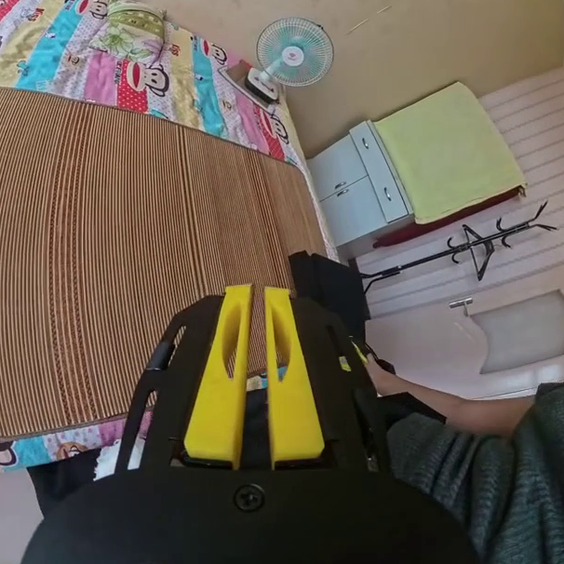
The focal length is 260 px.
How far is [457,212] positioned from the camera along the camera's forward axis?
6.127ft

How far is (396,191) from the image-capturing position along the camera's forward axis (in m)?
2.014

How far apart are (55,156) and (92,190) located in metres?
0.146

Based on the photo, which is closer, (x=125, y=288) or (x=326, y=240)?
(x=125, y=288)

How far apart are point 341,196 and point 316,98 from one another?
89.7 centimetres

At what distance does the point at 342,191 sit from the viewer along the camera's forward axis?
2.304 meters

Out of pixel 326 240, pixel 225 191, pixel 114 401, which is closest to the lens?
pixel 114 401

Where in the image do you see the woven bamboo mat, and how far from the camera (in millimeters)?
(53,257), 435 millimeters

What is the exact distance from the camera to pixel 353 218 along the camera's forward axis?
2.273 meters

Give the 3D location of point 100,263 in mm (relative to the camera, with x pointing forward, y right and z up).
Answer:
(516, -419, 46)

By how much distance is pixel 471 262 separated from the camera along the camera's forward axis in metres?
2.040

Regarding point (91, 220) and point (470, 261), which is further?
point (470, 261)

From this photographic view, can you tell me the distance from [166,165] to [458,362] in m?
2.929

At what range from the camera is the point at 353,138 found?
217.9cm

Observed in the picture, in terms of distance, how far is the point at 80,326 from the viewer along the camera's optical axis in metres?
0.451

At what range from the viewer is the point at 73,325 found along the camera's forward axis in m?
0.440

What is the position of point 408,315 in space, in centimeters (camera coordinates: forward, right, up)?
(254.9, 131.6, -34.1)

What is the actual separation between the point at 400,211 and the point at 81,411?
2292mm
